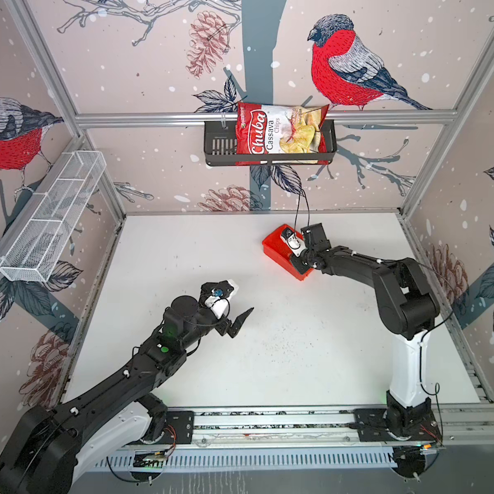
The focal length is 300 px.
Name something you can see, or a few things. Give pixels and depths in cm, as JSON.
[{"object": "white wire mesh shelf", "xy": [33, 256], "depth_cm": 70.7}, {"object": "red cassava chips bag", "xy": [262, 128], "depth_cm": 88.9}]
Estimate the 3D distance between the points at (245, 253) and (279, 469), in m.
0.63
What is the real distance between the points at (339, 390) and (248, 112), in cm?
81.9
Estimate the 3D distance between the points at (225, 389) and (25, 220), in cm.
66.3
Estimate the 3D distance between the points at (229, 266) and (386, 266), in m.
0.59
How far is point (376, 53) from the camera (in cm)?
84.0
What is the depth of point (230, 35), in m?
0.81
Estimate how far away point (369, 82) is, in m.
0.90
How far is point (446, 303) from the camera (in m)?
1.02
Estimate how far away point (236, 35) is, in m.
0.81
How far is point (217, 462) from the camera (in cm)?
70.6
